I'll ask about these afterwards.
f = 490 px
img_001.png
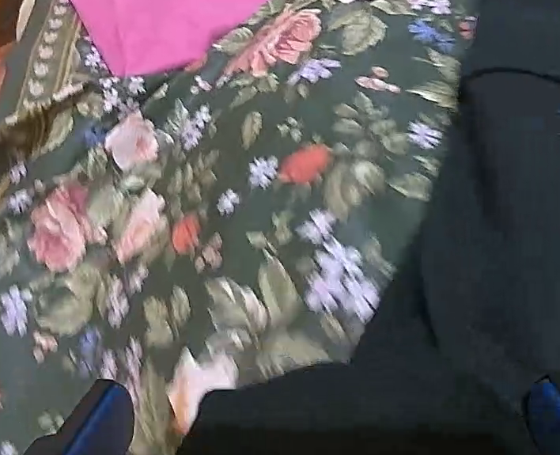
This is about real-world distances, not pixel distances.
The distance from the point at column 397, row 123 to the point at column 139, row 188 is 16 cm.
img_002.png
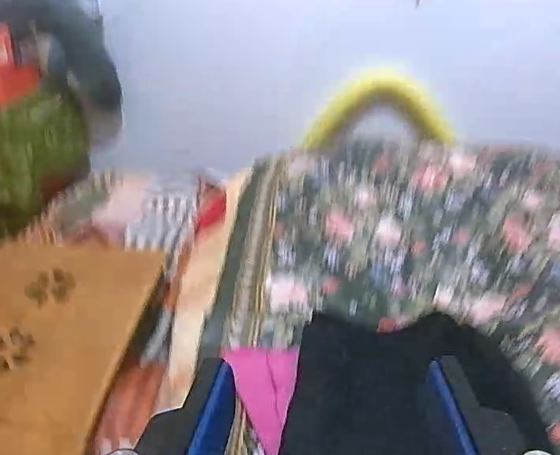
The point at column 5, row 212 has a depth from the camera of 128 cm.
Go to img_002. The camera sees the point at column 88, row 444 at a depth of 46 cm.
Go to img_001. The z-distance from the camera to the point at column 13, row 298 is 25 cm.
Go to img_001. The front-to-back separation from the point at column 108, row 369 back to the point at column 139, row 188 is 8 cm.
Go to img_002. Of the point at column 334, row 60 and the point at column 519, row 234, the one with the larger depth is the point at column 334, row 60.
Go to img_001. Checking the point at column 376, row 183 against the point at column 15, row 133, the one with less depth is the point at column 376, row 183.
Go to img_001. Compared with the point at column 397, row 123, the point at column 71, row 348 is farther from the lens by 3 cm.
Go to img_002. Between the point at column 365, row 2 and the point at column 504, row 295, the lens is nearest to the point at column 504, row 295.
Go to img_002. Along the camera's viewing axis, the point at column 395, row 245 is 65 cm out.
